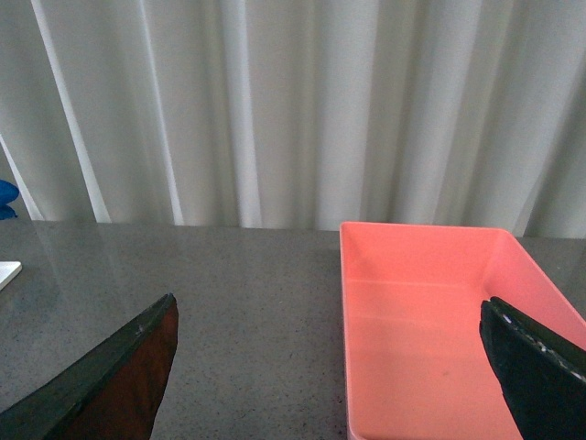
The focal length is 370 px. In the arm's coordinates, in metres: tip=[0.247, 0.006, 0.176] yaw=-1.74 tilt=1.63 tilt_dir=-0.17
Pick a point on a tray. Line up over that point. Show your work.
Tray: pixel (422, 382)
Going straight down, the gripper lands: below the picture
Offset right in the picture ≈ 0.134 m
Offset up in the picture ≈ 0.214 m
Picture right, in the arm's axes = (cos(yaw), sin(yaw)) = (cos(-1.74), sin(-1.74)) = (-0.168, -0.986)
Picture up, in the arm's axes = (-sin(yaw), cos(yaw)) = (0.986, -0.168)
Move = offset right × picture right + offset up × picture up = 0.134 × (-0.168, -0.986) + 0.214 × (0.986, -0.168) = (0.188, -0.168) m
Target = tip + move = (0.247, 0.006) + (0.188, -0.168) = (0.435, -0.162) m
Distance to move = √(0.188² + (-0.168)²) = 0.252 m
Lined up already (within 0.02 m)? 0.252 ≥ 0.02, so no
